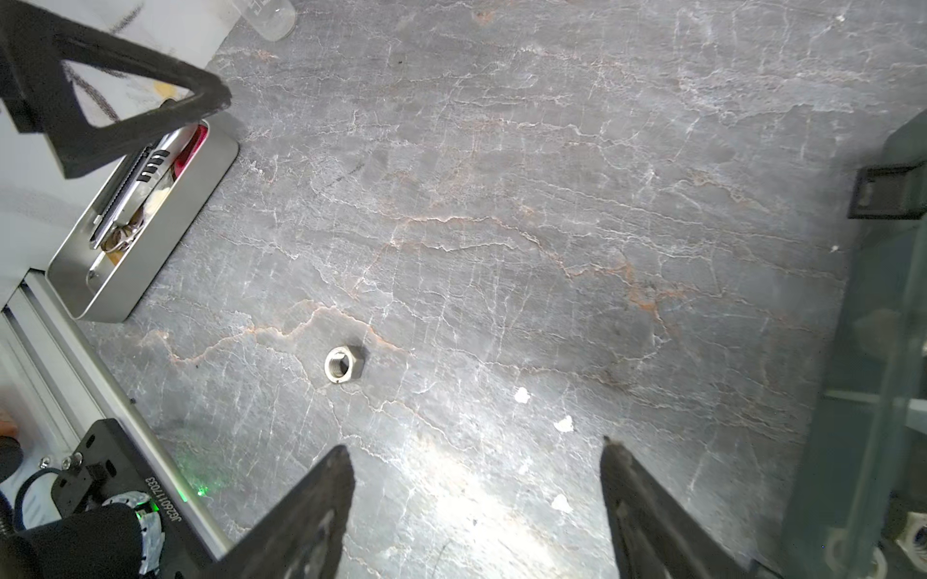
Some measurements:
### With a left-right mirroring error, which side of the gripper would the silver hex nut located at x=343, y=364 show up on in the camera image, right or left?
right

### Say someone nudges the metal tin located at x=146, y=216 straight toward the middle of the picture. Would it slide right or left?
right

